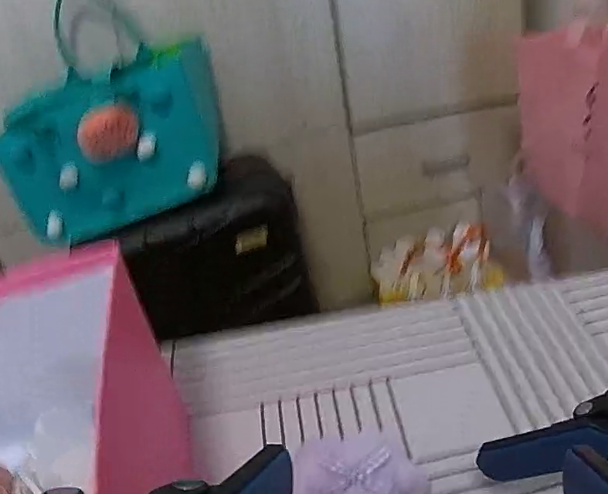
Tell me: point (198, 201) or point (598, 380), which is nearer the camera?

point (598, 380)

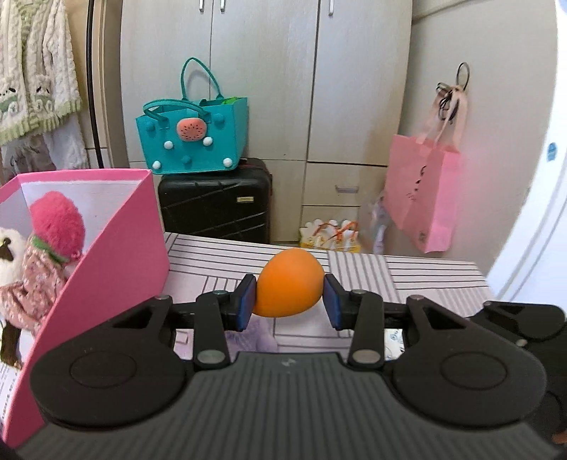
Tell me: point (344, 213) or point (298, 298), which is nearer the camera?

point (298, 298)

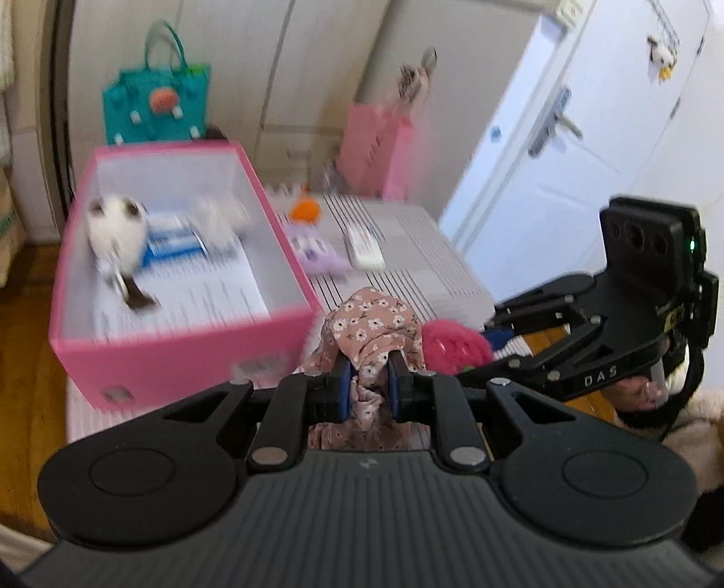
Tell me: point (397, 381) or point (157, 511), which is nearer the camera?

point (157, 511)

